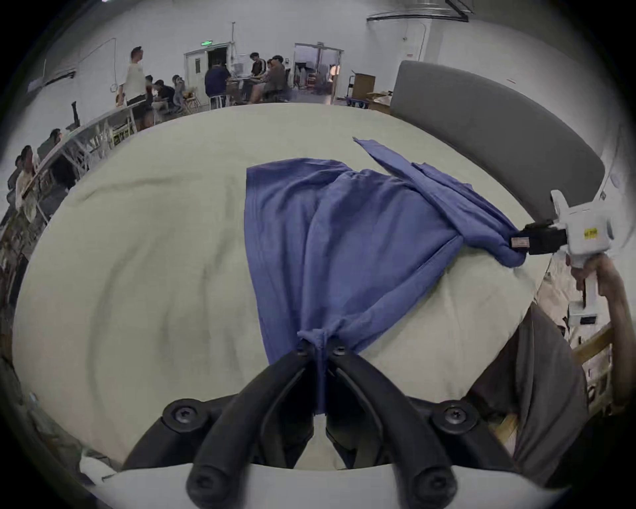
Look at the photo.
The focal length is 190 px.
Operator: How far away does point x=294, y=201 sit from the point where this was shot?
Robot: 9.2 in
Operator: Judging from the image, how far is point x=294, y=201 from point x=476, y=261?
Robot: 11.4 in
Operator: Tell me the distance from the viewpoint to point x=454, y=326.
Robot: 6.6 in
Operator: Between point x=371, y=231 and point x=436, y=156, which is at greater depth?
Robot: Point x=436, y=156
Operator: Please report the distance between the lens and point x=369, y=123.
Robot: 28.2 in
